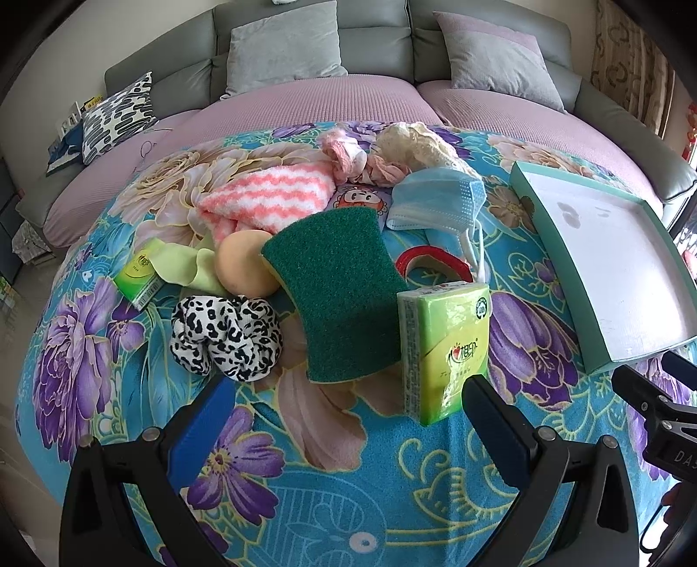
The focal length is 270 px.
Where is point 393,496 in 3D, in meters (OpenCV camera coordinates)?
(0.024, 0.105, 0.114)

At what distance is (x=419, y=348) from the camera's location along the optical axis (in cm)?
11.0

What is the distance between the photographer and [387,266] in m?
0.15

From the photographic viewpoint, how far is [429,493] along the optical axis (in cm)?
11.3

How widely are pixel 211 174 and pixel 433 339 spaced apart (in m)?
0.34

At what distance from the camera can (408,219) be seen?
0.19 metres

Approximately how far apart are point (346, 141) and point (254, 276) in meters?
0.14

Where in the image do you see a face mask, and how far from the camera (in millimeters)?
(436, 203), 174 millimeters

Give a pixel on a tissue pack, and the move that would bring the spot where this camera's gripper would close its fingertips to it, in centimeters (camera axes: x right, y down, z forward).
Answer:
[442, 349], offset (4.2, -1.3, -1.9)

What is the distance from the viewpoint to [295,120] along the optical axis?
0.40m

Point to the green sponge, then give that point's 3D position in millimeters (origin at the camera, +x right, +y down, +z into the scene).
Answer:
(344,292), at (-1, -4, 142)

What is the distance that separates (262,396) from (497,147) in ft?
1.39

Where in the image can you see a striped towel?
(266, 203)

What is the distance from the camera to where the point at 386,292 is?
143 mm

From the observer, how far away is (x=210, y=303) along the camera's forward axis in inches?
5.49

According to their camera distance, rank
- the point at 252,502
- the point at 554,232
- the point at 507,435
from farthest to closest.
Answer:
the point at 554,232 → the point at 252,502 → the point at 507,435

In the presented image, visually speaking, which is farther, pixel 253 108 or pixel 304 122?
pixel 253 108

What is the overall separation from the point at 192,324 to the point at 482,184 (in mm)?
192

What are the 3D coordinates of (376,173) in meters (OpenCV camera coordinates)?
(0.025, -0.110, 0.214)

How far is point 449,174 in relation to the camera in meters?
0.17

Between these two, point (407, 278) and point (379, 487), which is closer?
point (379, 487)
